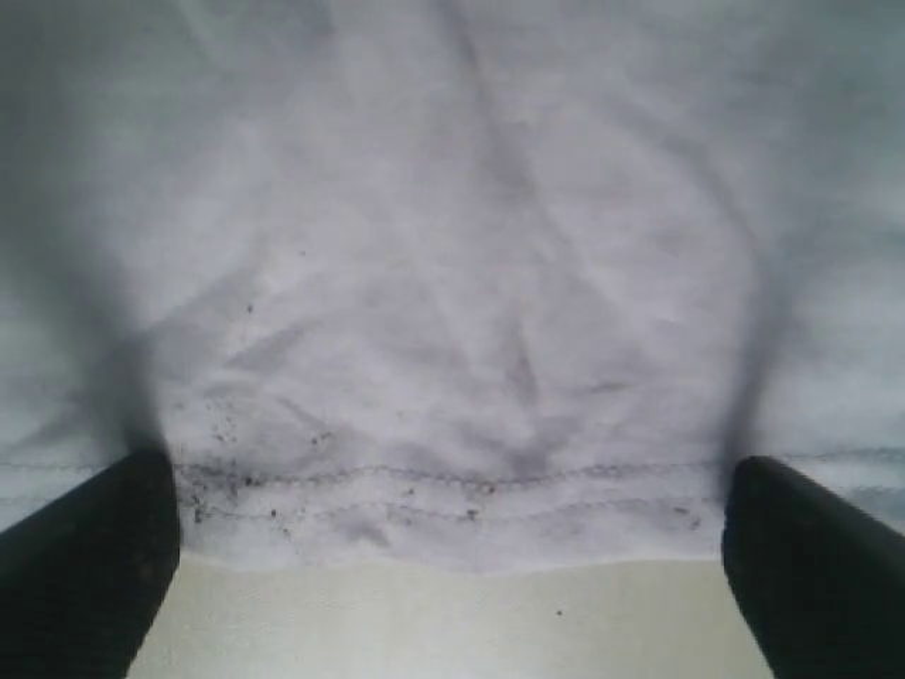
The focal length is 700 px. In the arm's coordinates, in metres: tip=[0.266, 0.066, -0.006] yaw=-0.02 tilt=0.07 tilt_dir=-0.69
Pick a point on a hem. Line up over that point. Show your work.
Hem: at (454, 488)
Where the gripper would land: (458, 493)
Error right in the picture ≈ -0.001 m
Error up in the picture ≈ 0.001 m
Picture right, in the arm's axes = (cos(yaw), sin(yaw)) = (cos(-0.02), sin(-0.02)) = (1.000, -0.020)
Picture up, in the arm's axes = (-sin(yaw), cos(yaw)) = (0.020, 1.000)
Move = error right × picture right + error up × picture up = -0.001 × (1.000, -0.020) + 0.001 × (0.020, 1.000) = (-0.001, 0.001) m
Goal = tip + move = (0.266, 0.066) + (-0.001, 0.001) = (0.265, 0.067) m
Distance to move = √((-0.001)² + 0.001²) = 0.001 m
Lined up before the move (within 0.02 m)? 0.001 < 0.02, so yes
